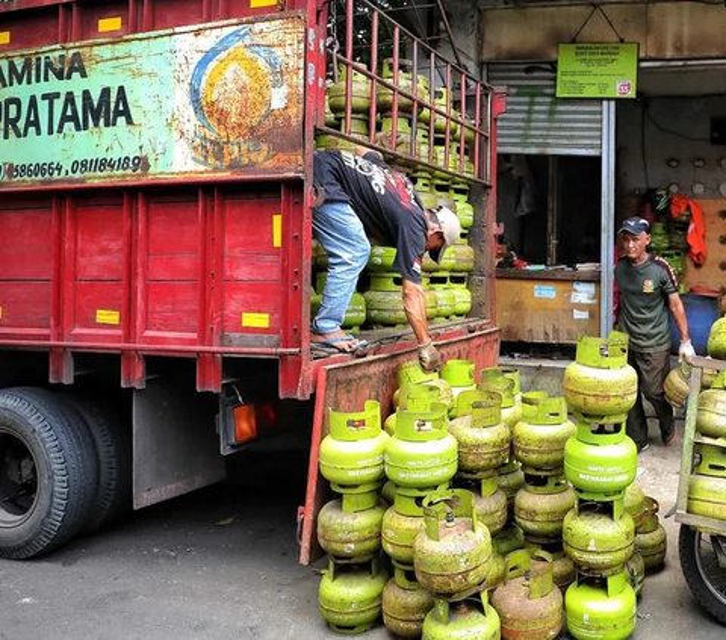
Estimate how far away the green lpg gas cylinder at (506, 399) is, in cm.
437.9
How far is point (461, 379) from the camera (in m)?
4.88
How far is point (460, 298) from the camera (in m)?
6.56
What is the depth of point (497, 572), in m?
3.66
